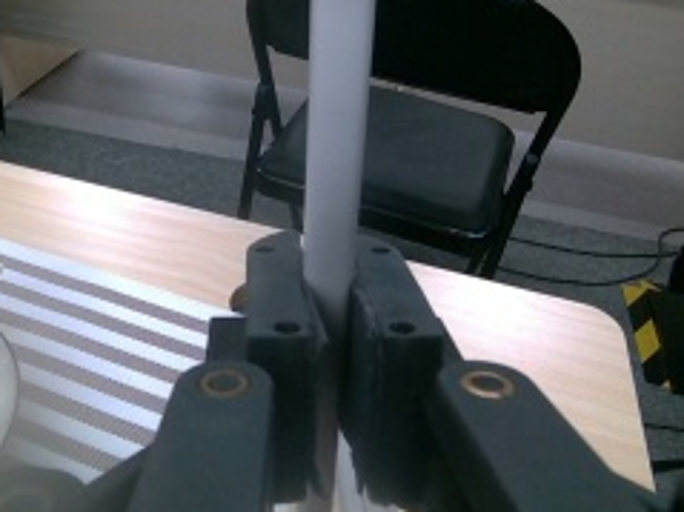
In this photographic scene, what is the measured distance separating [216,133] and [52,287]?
1.484m

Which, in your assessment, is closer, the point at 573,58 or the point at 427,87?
the point at 573,58

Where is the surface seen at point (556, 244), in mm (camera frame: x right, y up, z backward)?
(539, 30, -1666)

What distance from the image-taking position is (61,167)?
160.7 centimetres

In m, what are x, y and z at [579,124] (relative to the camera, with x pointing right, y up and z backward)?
(0.553, 0.312, -1.542)

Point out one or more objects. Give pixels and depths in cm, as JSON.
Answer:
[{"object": "white chopstick", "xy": [342, 75], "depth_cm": 7.8}]

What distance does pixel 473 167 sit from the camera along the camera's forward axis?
3.452ft

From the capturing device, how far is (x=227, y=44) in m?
1.543

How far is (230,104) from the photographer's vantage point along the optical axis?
6.490 ft

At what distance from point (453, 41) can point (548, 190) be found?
1.095 meters

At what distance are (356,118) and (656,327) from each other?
152.8 cm

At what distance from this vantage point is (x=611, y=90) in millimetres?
1471

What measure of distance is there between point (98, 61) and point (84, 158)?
2.059ft

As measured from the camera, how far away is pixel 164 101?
6.395ft

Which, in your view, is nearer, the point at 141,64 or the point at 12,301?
the point at 12,301

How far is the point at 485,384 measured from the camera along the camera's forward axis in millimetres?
74

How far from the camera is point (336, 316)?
0.092 m

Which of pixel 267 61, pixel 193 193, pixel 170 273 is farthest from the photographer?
pixel 193 193
